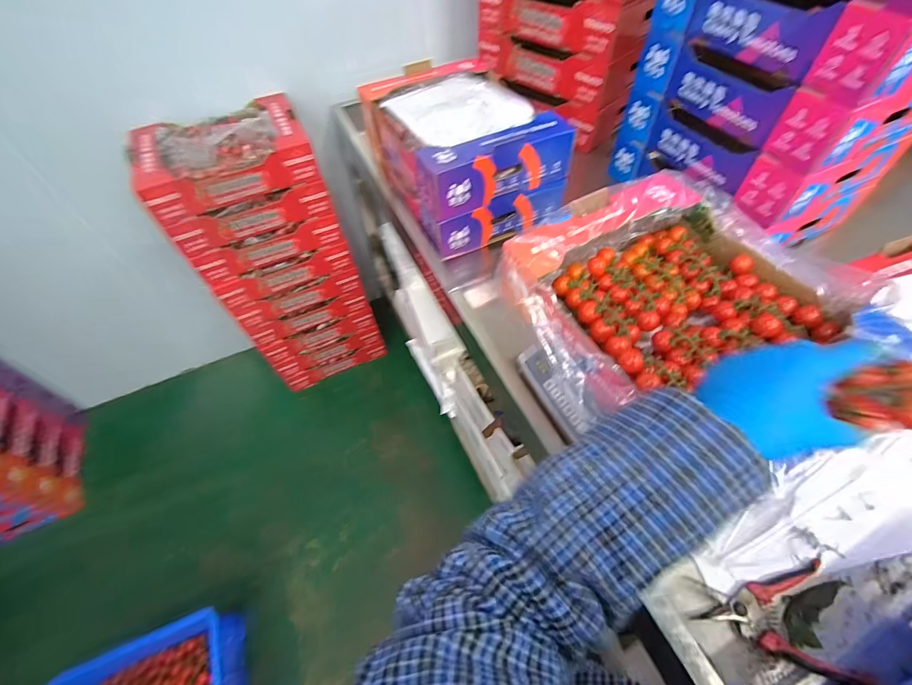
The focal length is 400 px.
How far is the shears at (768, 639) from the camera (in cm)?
46.7
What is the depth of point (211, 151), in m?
0.965
